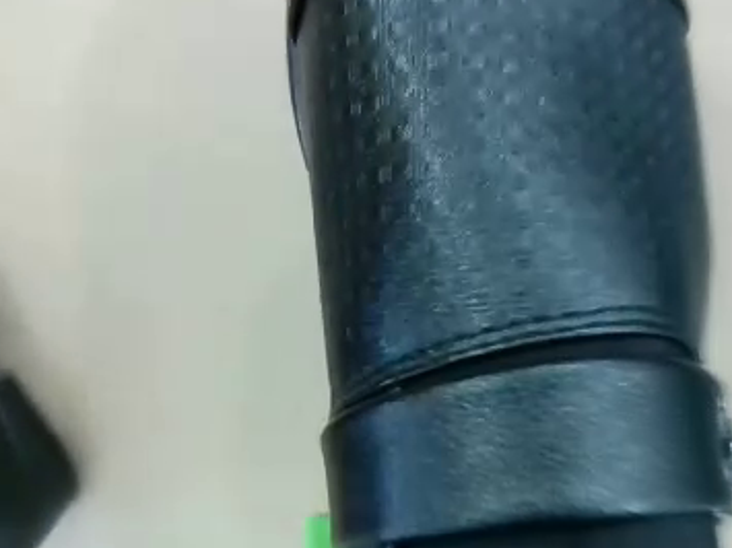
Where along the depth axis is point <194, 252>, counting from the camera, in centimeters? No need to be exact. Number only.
30

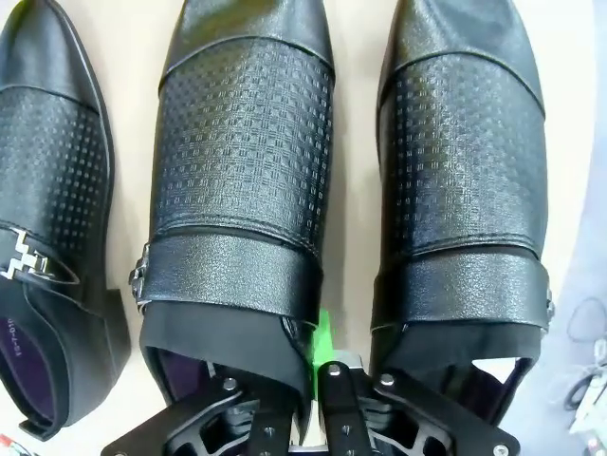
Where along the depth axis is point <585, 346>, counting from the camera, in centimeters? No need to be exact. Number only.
121

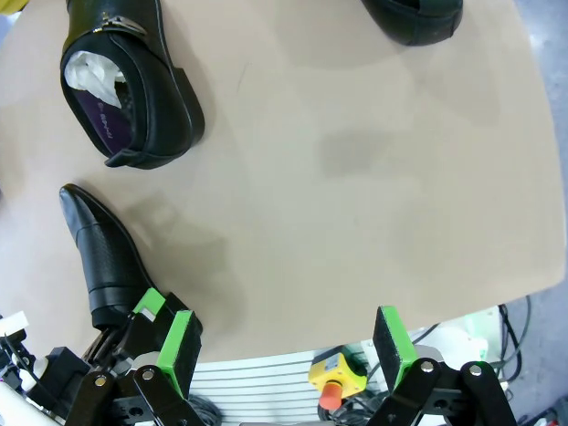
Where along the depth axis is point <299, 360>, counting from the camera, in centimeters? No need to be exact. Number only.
60

